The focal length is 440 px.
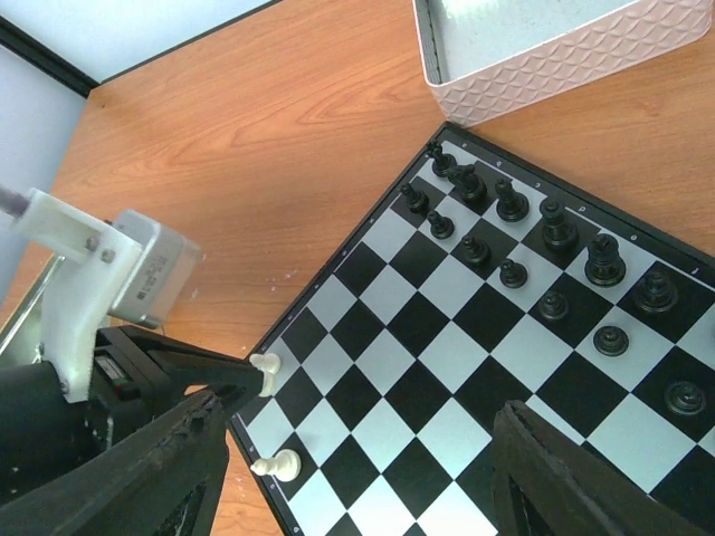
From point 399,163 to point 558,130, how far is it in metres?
0.119

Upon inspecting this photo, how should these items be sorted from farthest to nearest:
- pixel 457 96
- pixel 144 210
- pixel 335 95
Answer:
1. pixel 144 210
2. pixel 335 95
3. pixel 457 96

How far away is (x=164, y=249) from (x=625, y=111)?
0.930ft

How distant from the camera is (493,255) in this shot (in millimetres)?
271

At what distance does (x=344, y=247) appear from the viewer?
1.092ft

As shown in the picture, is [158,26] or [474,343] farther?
[158,26]

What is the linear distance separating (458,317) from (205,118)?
0.417 m

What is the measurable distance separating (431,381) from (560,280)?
0.309ft

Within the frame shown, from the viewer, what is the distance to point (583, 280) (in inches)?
9.41

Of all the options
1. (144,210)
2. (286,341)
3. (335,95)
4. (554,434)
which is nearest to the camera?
(554,434)

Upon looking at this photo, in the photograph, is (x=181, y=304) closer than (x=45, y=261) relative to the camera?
Yes

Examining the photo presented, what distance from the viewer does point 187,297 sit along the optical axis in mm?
431

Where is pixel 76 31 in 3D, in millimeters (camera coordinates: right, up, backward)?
(-449, 375, -692)

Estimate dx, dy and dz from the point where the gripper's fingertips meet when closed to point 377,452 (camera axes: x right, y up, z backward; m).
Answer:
(0.011, -0.081, -0.169)

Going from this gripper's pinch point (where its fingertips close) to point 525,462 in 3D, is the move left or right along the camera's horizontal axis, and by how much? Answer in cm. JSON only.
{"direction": "right", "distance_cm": 2.8}

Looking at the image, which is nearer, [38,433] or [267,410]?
[38,433]

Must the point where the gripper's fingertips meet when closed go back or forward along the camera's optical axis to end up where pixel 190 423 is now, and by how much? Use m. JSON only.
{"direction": "back", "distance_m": 0.021}

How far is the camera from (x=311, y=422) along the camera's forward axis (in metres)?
0.294

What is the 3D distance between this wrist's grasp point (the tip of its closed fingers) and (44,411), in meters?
0.144

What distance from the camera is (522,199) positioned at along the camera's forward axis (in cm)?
26.4

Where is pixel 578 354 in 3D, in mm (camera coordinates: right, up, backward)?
(116, -47, -228)

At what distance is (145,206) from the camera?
530mm

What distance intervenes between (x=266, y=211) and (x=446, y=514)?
292 mm

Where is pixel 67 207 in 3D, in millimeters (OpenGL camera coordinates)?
(-121, 25, -180)

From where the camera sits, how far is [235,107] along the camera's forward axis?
1.653 ft

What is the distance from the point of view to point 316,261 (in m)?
0.363

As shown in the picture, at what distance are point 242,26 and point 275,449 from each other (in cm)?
51.9
